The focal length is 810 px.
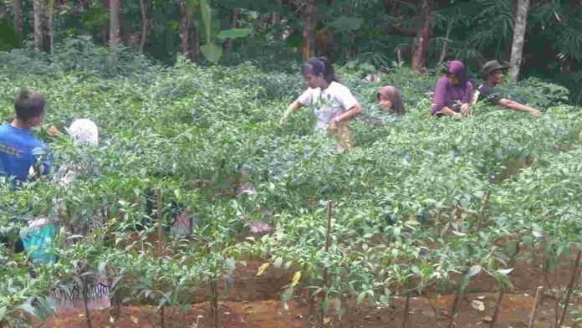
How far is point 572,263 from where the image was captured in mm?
4254

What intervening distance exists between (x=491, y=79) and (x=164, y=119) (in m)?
3.02

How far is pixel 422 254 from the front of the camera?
343cm

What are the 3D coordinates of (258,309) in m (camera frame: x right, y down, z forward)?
(-0.18, 0.80, 4.47)

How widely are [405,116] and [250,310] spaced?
2126mm

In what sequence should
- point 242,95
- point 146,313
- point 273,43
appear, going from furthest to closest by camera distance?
1. point 273,43
2. point 242,95
3. point 146,313

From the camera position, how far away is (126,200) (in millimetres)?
3654

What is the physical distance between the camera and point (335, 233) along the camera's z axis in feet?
11.1

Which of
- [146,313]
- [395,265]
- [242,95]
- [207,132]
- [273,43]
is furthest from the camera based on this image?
[273,43]

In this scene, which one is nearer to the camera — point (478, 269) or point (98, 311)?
point (478, 269)

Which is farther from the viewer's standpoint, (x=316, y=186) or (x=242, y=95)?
(x=242, y=95)

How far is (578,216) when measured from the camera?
11.1 ft

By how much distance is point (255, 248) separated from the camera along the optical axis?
3.25 metres

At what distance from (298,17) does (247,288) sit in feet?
29.0

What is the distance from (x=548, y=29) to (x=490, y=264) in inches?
378

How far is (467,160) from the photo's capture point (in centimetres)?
425

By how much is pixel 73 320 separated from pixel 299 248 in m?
1.59

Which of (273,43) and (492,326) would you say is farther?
(273,43)

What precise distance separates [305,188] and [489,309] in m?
1.45

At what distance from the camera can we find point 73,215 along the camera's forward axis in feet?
12.0

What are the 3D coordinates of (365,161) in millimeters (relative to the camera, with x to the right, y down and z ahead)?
(398, -16, 4289)

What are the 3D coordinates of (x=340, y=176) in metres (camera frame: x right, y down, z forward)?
(0.25, 0.07, 4.08)

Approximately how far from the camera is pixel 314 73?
5.93 meters
